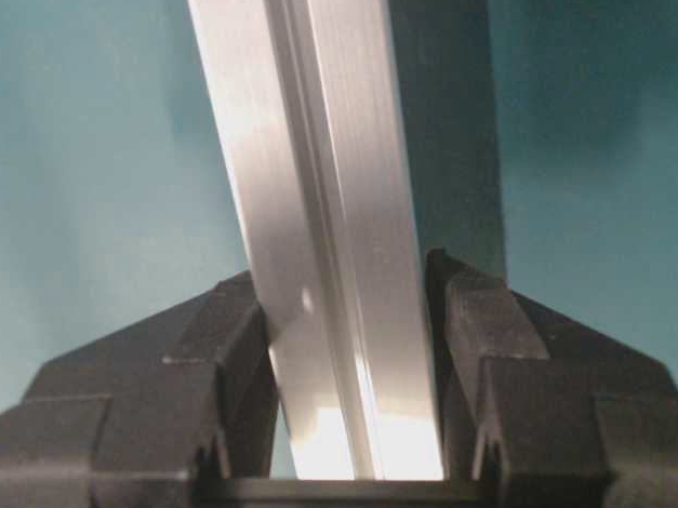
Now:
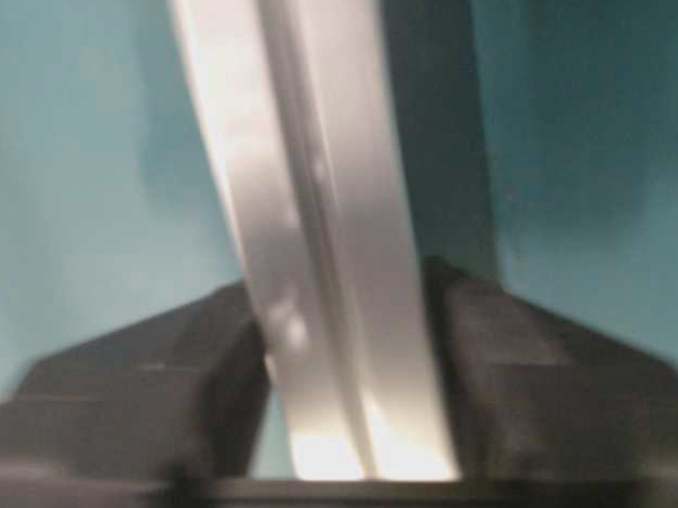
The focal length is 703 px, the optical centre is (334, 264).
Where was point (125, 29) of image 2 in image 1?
[146, 13]
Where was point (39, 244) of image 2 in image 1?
[57, 208]
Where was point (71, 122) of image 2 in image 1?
[92, 97]
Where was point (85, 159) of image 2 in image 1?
[104, 131]
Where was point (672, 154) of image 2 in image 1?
[634, 144]
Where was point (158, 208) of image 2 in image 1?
[170, 178]
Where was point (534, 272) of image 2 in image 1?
[509, 247]
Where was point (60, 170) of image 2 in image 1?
[79, 140]
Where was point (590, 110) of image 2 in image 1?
[565, 103]
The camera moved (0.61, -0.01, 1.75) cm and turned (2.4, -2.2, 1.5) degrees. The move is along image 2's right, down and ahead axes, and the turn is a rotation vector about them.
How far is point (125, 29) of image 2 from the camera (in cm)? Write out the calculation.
In image 1: (146, 13)
Lens distortion: small
Without the rotation = (146, 13) rotated by (-2.4, 2.2, -1.5) degrees = (171, 52)
Disparity in x = 171 - 125 = 46 px
Pixels from centre = 171 - 334 = -163 px
Depth = (focal length * move right - pixels from centre * move ahead) / disparity = (703 * 0.61 - (-163) * 1.75) / 46 = (428.83 - (-285.25)) / 46 = 714.08 / 46 = 15.5 cm
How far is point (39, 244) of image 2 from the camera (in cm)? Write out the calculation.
In image 1: (57, 208)
Lens distortion: small
Without the rotation = (57, 208) rotated by (-2.4, 2.2, -1.5) degrees = (87, 245)
Disparity in x = 87 - 39 = 48 px
Pixels from centre = 87 - 334 = -247 px
Depth = (focal length * move right - pixels from centre * move ahead) / disparity = (703 * 0.61 - (-247) * 1.75) / 48 = (428.83 - (-432.25)) / 48 = 861.08 / 48 = 17.9 cm
